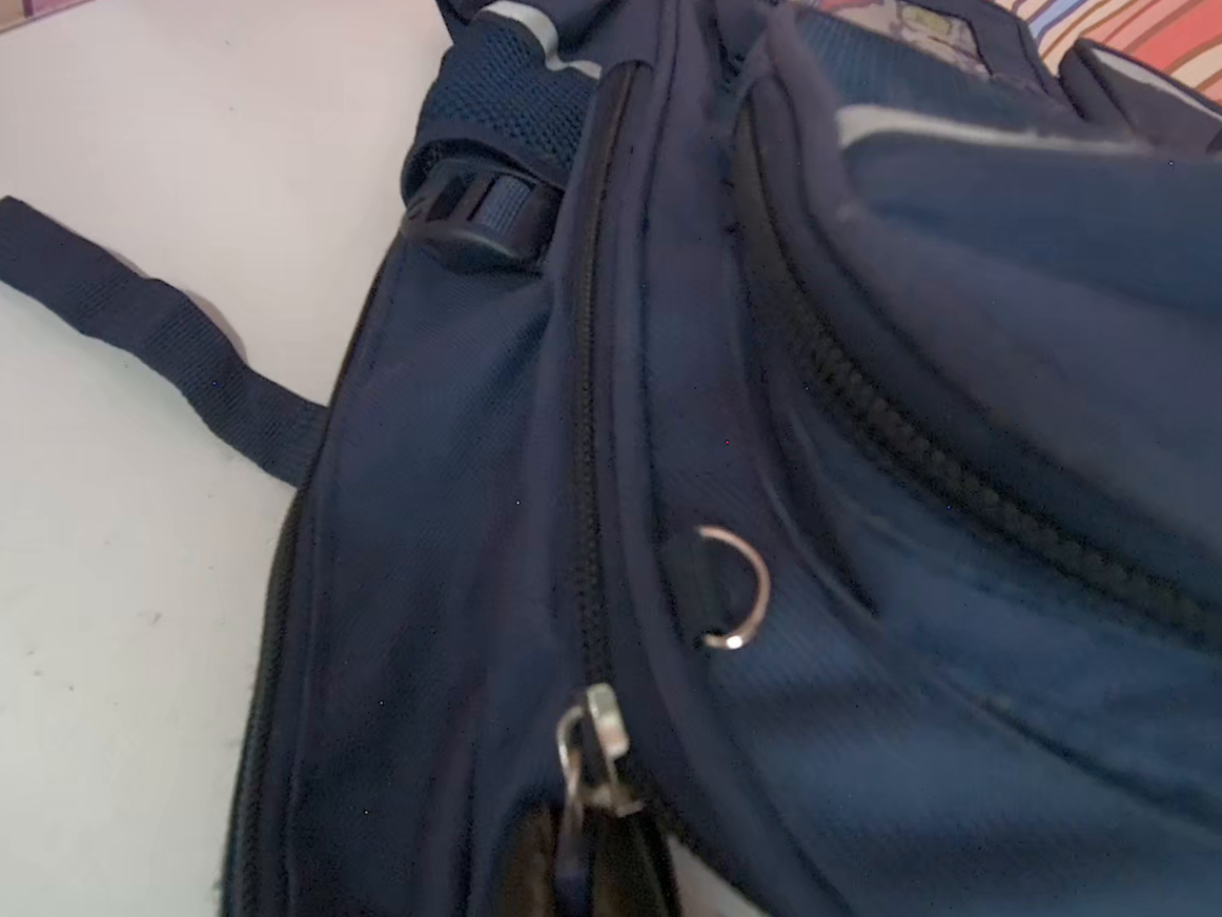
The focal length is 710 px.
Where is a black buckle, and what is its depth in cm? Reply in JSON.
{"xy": [480, 214], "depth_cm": 19.9}
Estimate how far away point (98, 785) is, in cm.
15.5
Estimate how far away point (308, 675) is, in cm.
15.5
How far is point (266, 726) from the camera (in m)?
0.151
